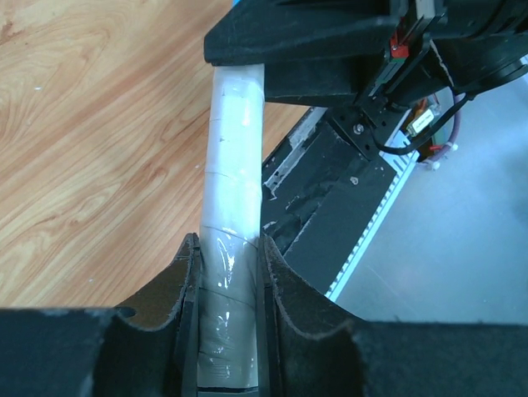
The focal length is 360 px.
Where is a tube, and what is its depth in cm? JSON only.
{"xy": [229, 233], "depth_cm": 13.9}
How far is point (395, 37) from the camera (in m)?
0.155
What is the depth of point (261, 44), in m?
0.157
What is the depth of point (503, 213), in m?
0.457
